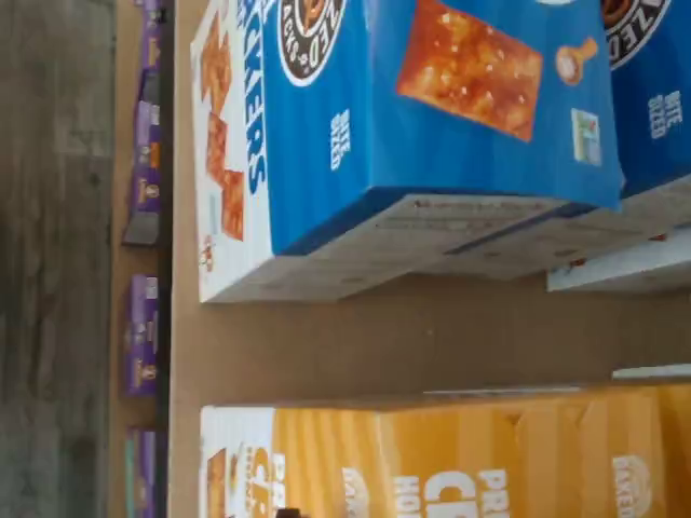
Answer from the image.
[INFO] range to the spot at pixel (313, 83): 7.1 inches.
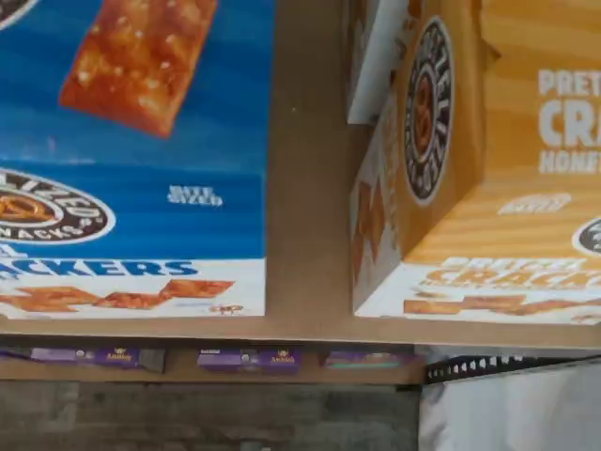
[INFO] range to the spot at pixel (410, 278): 8.8 inches.
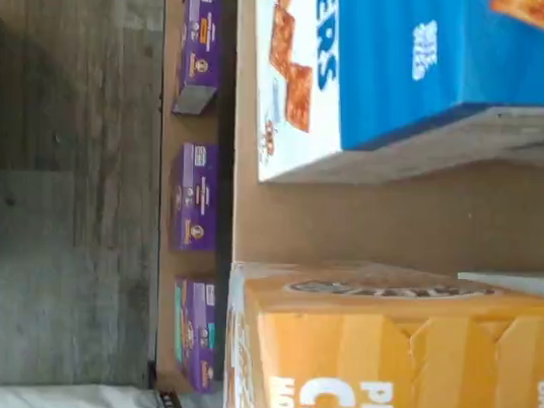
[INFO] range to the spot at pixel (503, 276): 12.9 inches.
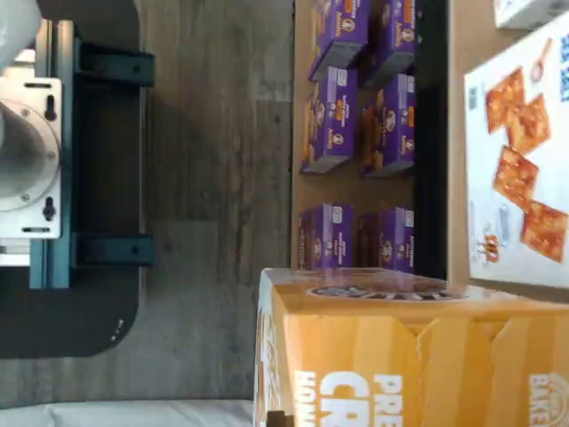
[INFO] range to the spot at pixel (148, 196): 41.1 inches.
